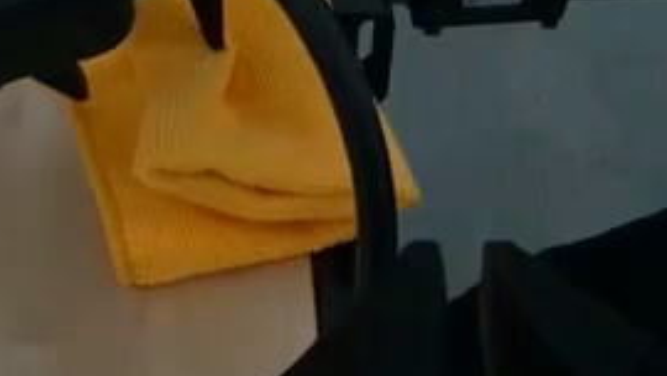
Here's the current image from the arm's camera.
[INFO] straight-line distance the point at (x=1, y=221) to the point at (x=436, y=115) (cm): 106.5
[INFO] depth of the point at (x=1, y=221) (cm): 28.4
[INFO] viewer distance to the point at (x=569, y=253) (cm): 69.8
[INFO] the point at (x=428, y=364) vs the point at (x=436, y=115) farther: point at (x=436, y=115)
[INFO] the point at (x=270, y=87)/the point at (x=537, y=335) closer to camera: point at (x=537, y=335)
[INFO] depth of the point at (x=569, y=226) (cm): 118.8
